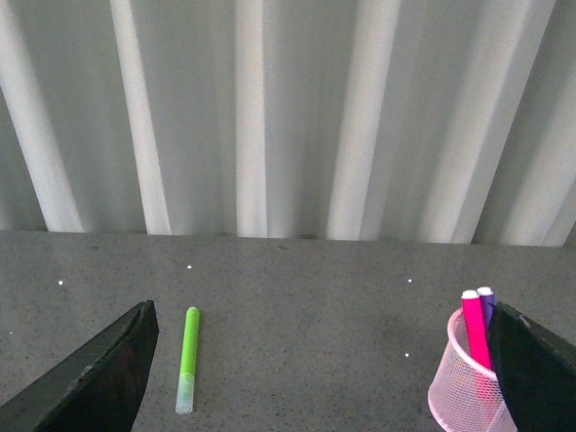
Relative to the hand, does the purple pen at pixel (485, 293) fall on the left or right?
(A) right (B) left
A

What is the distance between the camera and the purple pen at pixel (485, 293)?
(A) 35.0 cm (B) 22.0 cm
A

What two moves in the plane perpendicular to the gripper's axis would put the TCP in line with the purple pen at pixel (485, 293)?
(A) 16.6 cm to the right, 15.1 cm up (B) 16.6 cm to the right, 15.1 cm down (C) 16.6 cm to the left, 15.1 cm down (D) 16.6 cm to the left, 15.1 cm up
B

